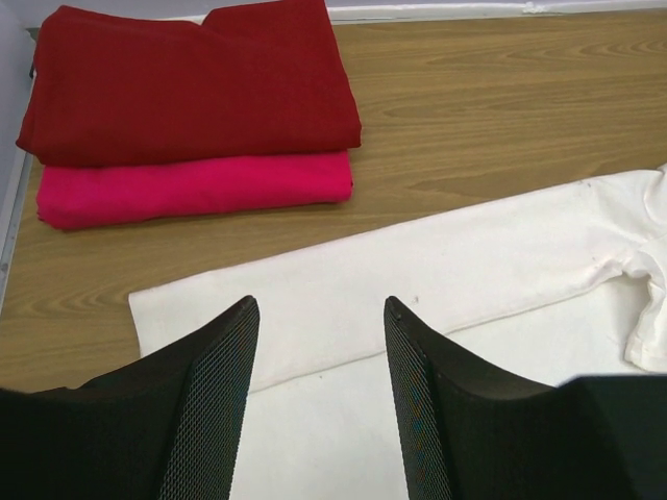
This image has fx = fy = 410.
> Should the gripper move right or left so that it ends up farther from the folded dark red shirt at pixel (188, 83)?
right
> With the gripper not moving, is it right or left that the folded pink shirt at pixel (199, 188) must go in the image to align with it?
right
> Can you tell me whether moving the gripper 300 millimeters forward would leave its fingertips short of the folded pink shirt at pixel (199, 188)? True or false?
false
